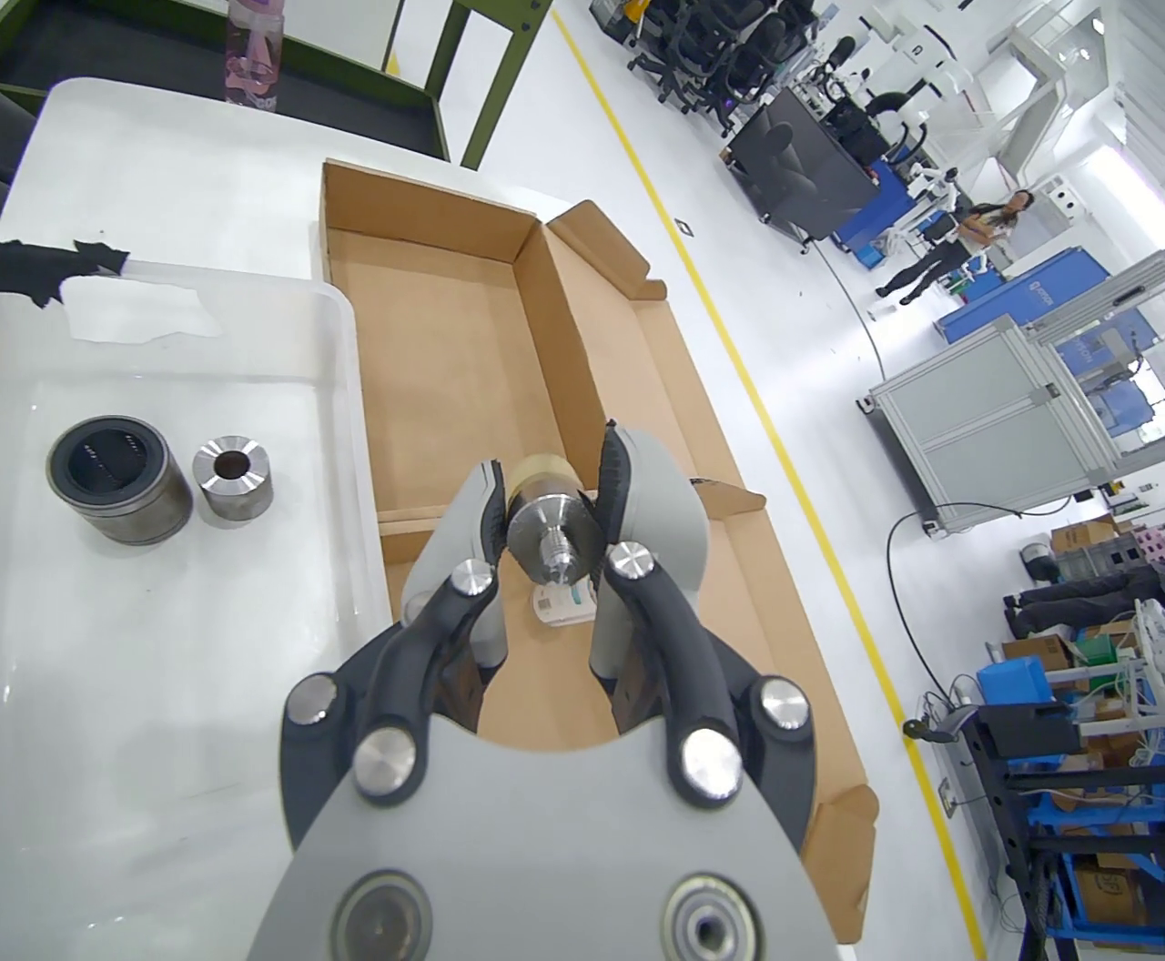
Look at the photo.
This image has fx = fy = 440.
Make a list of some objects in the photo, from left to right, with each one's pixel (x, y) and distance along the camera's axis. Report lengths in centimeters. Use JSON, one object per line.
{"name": "pink bottle", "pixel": [254, 27], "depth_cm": 54.8}
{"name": "cardboard box", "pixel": [486, 328], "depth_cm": 45.3}
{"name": "black office chair", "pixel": [704, 34], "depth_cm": 304.7}
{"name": "black office chair", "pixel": [750, 66], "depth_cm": 326.1}
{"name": "black office chair", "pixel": [824, 76], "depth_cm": 290.0}
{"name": "blue plastic bin", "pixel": [1021, 680], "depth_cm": 184.7}

